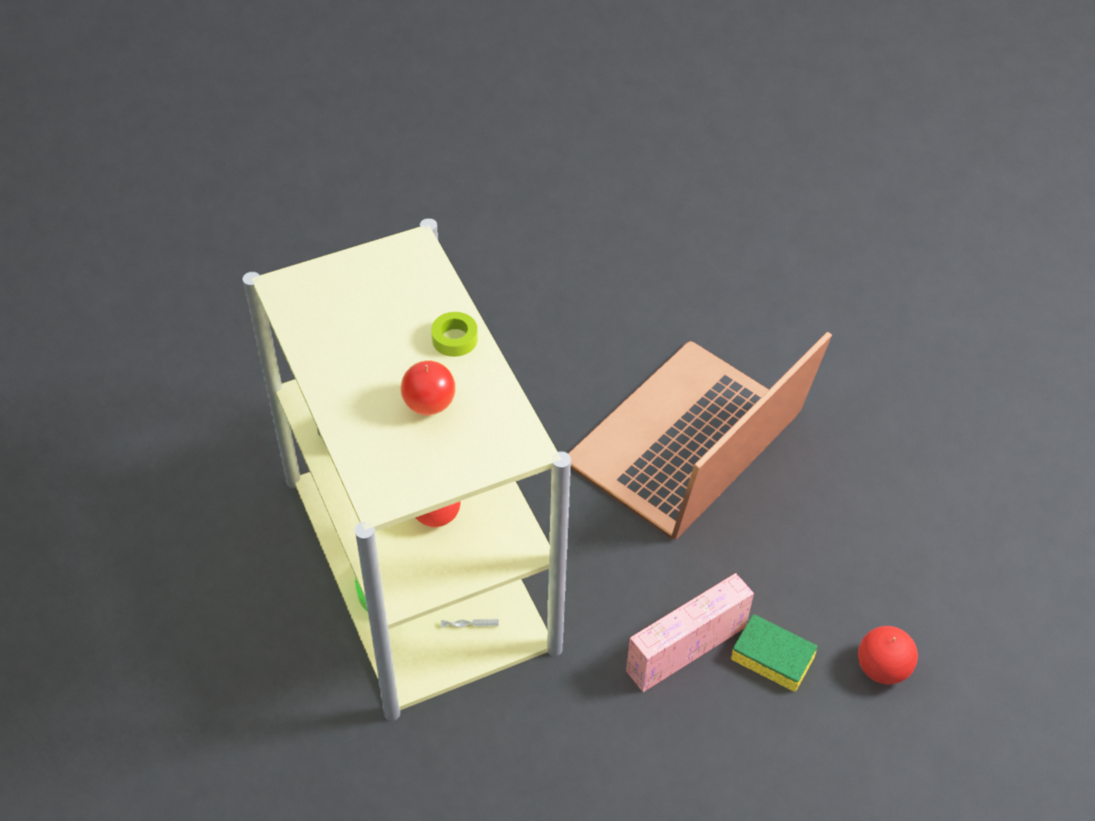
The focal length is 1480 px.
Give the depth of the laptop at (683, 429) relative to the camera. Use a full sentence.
The laptop at (683, 429) appears at a camera distance of 2.20 m.
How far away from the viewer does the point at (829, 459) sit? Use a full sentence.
The depth at the point at (829, 459) is 2.19 m.
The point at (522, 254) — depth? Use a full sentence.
From where the picture was taken, the point at (522, 254) is about 2.44 m away.
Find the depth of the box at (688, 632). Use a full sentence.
Measured from the camera, the box at (688, 632) is 1.90 m away.
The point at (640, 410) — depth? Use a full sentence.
Measured from the camera, the point at (640, 410) is 2.22 m away.
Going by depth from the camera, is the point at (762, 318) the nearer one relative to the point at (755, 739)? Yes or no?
No.
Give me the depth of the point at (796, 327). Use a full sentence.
The point at (796, 327) is at a depth of 2.35 m.
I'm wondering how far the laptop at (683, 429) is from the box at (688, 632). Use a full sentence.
The 3D distance between the box at (688, 632) and the laptop at (683, 429) comes to 0.40 m.
